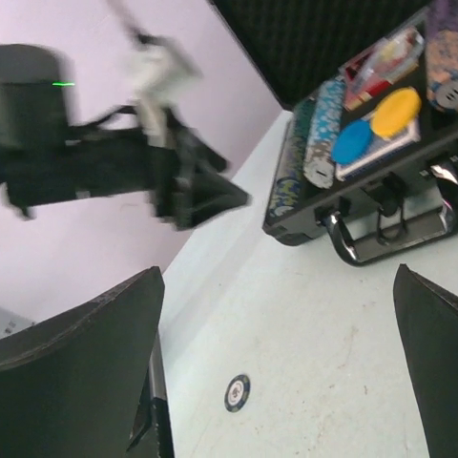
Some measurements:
In the left-right direction, the handle @ <436, 224> is displaced from the claw by 12.8 centimeters right.
Compared with the jaws, the yellow disc @ <400, 107> is off to the right.
Aligning the TCP with the blue disc @ <354, 138> requires a shift to the right.
The forward offset of the handle @ <436, 224> from the gripper's fingertips along the gripper's pointing direction is 13.2 centimeters.
The approach depth from the fingertips to the yellow disc @ <400, 107> is about 24.1 centimeters.
